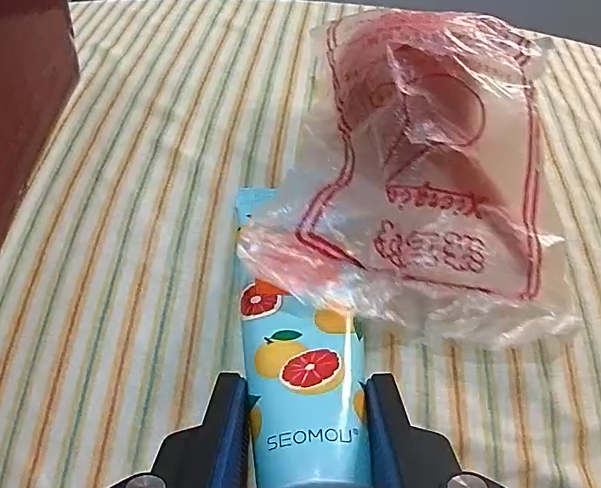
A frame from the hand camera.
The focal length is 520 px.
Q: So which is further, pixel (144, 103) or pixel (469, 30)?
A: pixel (144, 103)
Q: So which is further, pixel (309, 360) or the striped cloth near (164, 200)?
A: the striped cloth near (164, 200)
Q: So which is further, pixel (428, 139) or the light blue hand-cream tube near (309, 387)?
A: pixel (428, 139)
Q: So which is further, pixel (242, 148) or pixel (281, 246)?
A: pixel (242, 148)
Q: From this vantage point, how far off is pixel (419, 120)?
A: ~14.6 cm
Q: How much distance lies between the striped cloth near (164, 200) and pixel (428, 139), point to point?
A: ~8.7 cm
